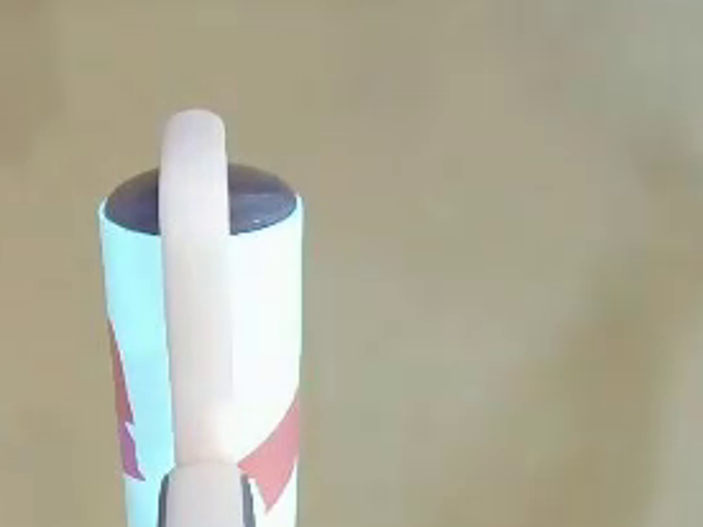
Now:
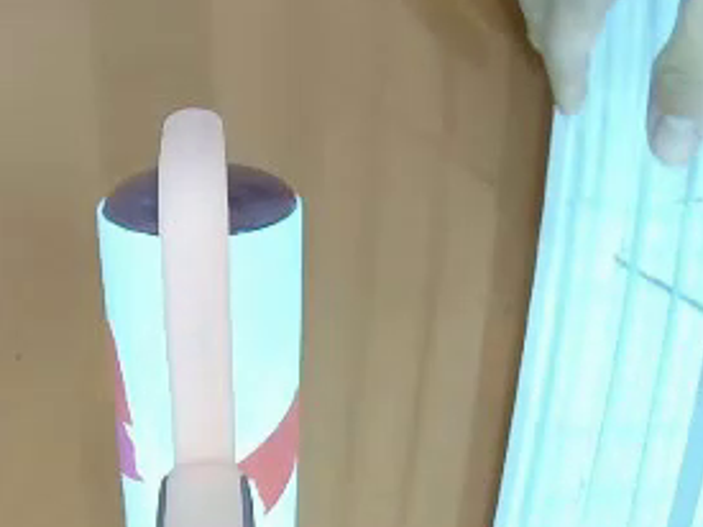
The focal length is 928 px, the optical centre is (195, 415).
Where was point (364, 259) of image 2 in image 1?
[20, 258]
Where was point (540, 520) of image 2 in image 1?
hidden
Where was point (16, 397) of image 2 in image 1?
out of view
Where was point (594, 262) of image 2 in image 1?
hidden
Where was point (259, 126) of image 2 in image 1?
out of view
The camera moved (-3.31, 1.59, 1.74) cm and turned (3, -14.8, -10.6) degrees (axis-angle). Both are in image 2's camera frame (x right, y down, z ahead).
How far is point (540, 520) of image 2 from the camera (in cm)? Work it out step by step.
Same point in image 1: hidden, so can't triangulate
Estimated depth ≈ 44.5 cm
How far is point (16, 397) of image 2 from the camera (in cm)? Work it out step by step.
Same point in image 1: out of view, so can't triangulate
Estimated depth ≈ 39.1 cm
